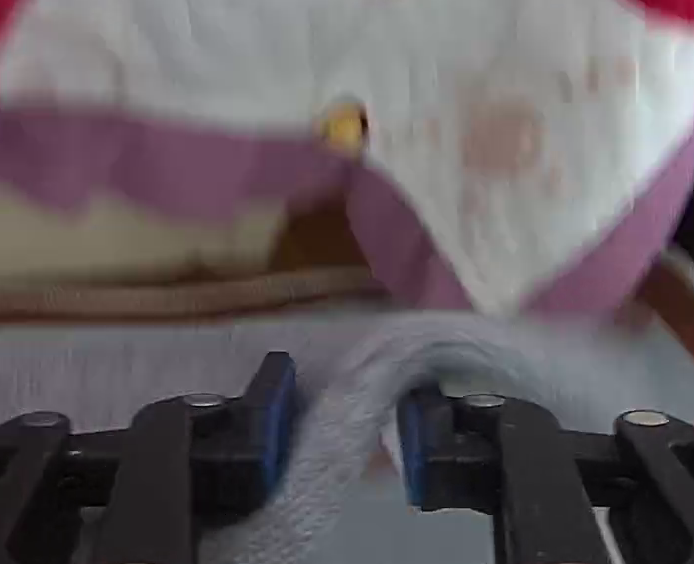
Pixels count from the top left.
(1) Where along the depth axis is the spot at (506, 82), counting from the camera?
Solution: 278 millimetres
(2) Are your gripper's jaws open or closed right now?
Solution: They are open, with a clear gap between the two jaws.
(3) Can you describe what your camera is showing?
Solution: A blurry close view shows my black gripper jaws with blue inner pads around fuzzy grey fabric, with a white cloth edged in purple and a small yellow item beyond.
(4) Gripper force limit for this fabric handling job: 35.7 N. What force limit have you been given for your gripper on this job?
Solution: 35.7 N
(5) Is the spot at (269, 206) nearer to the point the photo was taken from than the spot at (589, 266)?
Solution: no
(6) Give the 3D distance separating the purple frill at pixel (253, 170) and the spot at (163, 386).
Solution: 99 millimetres
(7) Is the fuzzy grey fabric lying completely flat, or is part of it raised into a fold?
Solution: Part of it is raised into a curved fold.
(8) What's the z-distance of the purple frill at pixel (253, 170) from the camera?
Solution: 314 millimetres
